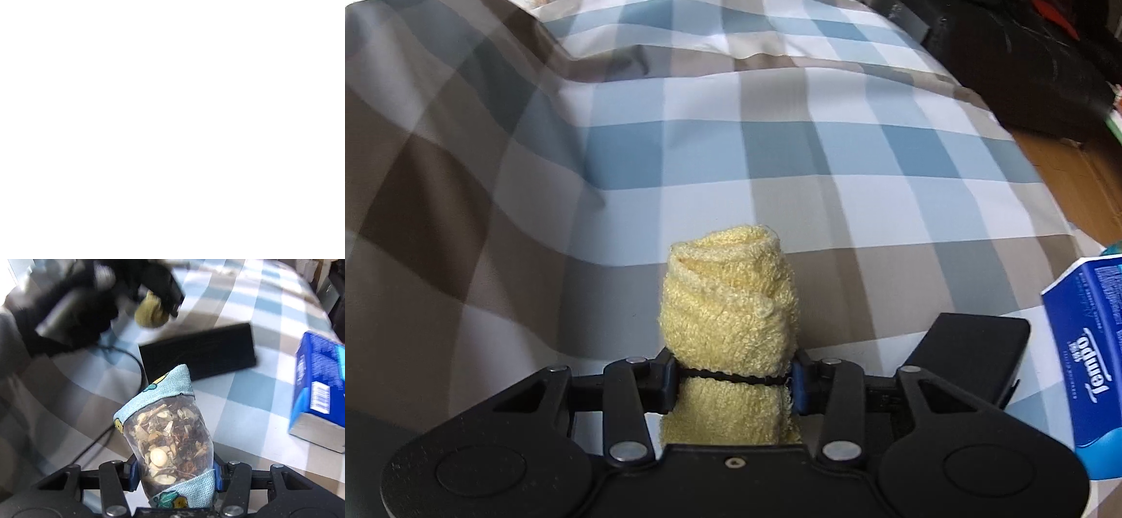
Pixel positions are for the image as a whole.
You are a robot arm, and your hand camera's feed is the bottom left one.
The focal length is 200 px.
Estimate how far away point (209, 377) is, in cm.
26.8
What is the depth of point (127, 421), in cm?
11.4
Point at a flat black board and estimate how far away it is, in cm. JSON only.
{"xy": [198, 354], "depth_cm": 24.8}
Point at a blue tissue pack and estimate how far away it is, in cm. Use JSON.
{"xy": [328, 392], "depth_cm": 17.4}
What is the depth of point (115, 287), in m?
0.180
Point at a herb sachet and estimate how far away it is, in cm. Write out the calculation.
Location: (168, 440)
Opposite edges: (135, 456), (208, 431)
Span in pixels = sqrt((208 - 135)^2 + (456 - 431)^2) = 77 px
Physical span ≈ 4.4 cm
Distance = focal length * physical span / span in pixels = 200 * 4.4 / 77 = 11.4 cm
